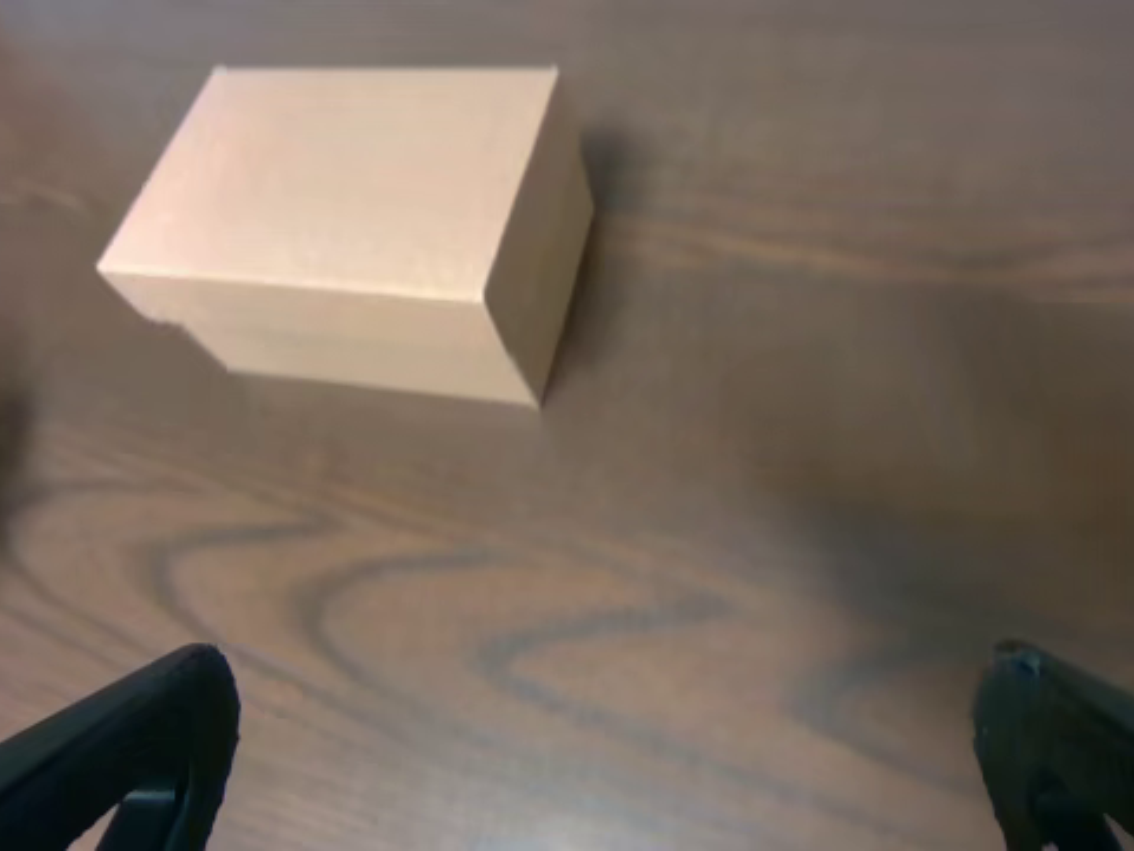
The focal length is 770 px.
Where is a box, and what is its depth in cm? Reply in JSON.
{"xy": [350, 237], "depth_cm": 32.9}
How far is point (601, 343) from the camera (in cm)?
40.5
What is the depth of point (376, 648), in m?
0.352
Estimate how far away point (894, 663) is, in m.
0.311
